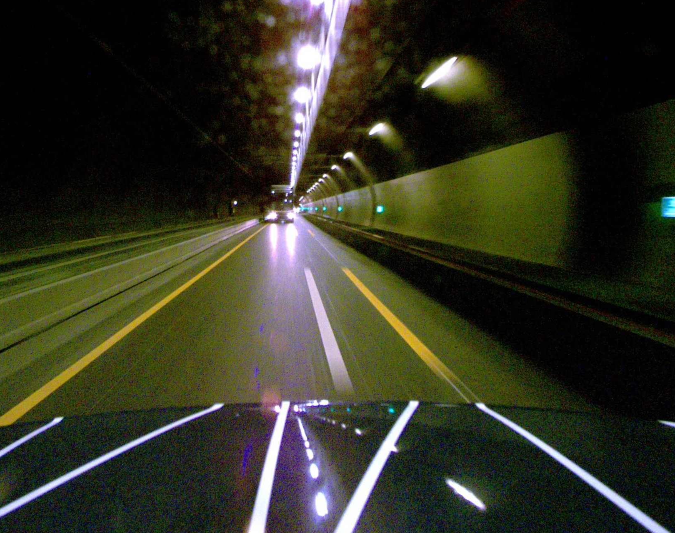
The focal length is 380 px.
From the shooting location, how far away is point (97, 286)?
5963mm

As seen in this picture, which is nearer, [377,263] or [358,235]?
[377,263]

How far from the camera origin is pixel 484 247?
12.2 meters

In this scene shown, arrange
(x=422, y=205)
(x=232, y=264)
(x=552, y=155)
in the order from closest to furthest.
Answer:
(x=552, y=155) → (x=232, y=264) → (x=422, y=205)

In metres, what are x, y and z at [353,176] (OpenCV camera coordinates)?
(1.24, -7.49, 31.27)

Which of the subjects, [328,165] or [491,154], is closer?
[491,154]

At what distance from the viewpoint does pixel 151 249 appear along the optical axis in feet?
49.1

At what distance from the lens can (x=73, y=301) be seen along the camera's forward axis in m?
5.31

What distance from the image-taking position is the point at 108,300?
6.32 meters

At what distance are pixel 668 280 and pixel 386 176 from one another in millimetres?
16976

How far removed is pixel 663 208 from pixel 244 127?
26.0 meters

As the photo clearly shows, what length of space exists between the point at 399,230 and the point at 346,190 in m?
19.0

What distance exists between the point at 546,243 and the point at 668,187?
297 centimetres

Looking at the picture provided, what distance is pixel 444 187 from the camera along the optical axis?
15150 mm

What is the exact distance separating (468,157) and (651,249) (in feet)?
21.1

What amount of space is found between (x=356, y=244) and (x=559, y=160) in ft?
30.6

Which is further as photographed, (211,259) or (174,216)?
(174,216)

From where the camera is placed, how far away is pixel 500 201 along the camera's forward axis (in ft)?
37.9

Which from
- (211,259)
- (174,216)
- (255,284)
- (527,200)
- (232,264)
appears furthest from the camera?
(174,216)

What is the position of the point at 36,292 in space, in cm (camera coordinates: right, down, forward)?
(-640, 59, 741)

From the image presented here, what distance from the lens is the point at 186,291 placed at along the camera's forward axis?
762cm

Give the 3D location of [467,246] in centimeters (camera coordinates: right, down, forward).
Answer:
(419, -72, 1324)

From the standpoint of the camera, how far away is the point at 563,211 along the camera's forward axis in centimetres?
909
